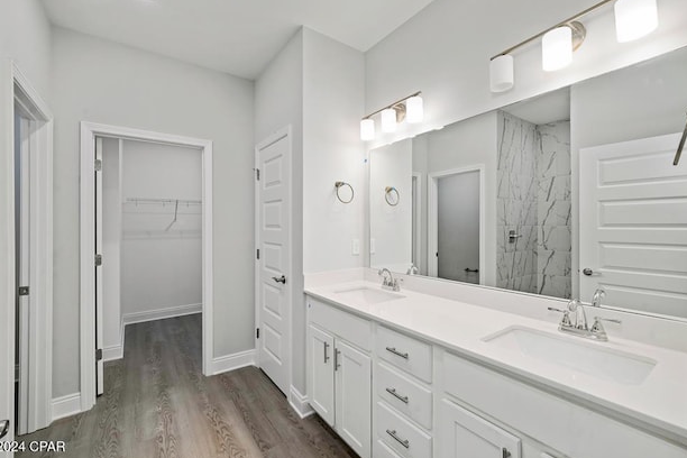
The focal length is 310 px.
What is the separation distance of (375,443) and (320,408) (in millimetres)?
537

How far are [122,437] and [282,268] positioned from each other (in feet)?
4.71

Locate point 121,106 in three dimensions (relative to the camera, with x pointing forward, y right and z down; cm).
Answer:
(240, -172, -96)

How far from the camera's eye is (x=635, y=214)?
3.96 feet

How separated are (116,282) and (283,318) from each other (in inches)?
74.4

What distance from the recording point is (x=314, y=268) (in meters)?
2.25

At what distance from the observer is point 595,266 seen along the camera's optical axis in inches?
52.2

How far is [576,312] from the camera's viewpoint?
1.29 meters

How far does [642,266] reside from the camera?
1.20m

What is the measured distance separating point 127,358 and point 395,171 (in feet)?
10.4

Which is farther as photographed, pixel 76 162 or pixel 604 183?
pixel 76 162

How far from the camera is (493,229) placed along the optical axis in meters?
1.75

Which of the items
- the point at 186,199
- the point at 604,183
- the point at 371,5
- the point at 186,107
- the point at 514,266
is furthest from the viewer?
the point at 186,199

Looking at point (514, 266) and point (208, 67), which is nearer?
point (514, 266)

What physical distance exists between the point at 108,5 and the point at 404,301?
8.74 feet

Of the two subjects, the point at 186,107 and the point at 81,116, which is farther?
the point at 186,107

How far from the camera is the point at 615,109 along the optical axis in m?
1.27

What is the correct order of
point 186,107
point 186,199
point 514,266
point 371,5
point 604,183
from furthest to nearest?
point 186,199 → point 186,107 → point 371,5 → point 514,266 → point 604,183

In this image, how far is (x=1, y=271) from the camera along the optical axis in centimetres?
127

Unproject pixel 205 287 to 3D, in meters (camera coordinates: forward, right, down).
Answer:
(2.75, -1.22, 0.52)

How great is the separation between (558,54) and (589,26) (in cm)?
16

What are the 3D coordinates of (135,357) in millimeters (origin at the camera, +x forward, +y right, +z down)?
(3107, -2093, 1291)

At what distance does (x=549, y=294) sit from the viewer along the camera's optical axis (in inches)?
57.4
